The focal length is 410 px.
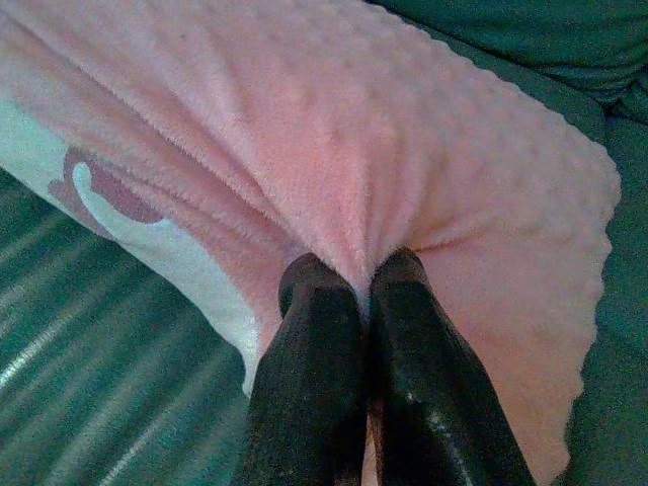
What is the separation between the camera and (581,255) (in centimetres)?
15.8

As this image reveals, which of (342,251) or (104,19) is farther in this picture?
(104,19)

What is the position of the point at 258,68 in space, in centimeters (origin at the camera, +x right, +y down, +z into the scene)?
(-1.8, -4.8, 11.6)

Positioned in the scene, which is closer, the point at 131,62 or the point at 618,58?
the point at 131,62

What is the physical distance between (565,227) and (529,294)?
4.7cm

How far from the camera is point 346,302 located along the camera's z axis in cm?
7.2

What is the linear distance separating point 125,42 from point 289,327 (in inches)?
3.96

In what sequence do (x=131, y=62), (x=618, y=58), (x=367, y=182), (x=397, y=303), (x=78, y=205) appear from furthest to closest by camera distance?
(x=618, y=58)
(x=78, y=205)
(x=131, y=62)
(x=367, y=182)
(x=397, y=303)

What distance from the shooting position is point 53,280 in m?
0.178

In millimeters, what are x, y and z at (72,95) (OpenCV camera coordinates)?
(-70, -40, 114)

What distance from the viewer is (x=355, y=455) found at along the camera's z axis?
0.208 ft

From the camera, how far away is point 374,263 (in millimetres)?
82

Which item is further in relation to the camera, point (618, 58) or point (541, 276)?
point (618, 58)

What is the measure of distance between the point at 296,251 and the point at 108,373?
11.9cm

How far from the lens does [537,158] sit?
0.579 ft

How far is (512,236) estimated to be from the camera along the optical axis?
13.6 cm

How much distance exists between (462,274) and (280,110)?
6.8 cm

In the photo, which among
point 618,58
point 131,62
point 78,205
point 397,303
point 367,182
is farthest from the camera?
point 618,58

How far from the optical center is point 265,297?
0.348 feet

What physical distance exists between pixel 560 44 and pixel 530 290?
1.250 feet

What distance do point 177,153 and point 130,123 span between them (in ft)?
0.056

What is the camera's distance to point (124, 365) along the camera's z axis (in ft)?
0.548

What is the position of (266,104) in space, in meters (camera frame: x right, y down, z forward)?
(-0.015, -0.035, 0.107)
